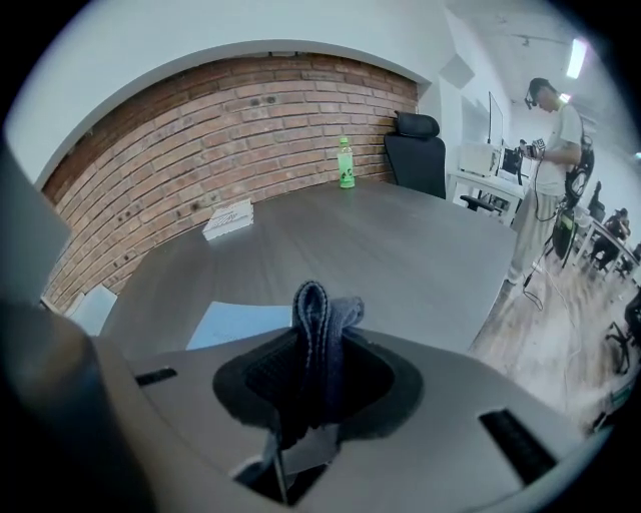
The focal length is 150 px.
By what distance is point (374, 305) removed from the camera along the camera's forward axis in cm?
18.6

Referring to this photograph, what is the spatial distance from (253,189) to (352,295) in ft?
2.167

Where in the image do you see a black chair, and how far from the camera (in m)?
(417, 151), 0.721 m

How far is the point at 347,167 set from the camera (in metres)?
0.579

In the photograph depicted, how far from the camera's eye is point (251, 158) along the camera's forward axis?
1.861 ft

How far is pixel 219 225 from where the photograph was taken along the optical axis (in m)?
0.438

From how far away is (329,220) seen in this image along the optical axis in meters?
0.398

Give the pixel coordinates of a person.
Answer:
(552,151)

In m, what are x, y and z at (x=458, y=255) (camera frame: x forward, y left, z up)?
(0.223, -0.262, -0.002)

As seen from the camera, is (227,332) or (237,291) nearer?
(227,332)

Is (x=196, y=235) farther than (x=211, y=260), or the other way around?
(x=196, y=235)

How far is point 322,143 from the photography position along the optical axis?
655mm

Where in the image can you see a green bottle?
[347, 164]

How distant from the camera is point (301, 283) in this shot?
0.237 metres

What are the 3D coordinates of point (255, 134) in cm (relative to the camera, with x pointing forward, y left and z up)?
(52.0, 26.5, 51.5)

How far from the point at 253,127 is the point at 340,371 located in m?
0.796

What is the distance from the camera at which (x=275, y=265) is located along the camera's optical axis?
0.933 feet

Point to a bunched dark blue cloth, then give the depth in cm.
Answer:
[318,321], 9.6 cm

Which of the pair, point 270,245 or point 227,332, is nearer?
point 227,332

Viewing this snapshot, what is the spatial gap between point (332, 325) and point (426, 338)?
130mm

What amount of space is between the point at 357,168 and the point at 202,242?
2.798 ft
